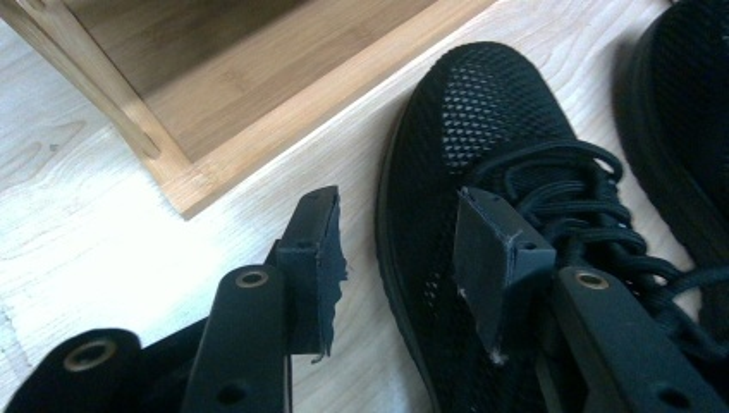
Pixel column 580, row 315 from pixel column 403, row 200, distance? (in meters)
About 0.111 meters.
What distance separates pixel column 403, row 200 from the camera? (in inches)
About 6.7 inches.
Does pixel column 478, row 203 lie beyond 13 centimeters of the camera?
Nope.
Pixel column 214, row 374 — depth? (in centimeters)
About 5.1 centimeters.
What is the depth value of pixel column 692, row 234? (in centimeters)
About 19.5 centimeters.
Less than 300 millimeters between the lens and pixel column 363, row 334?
Yep.
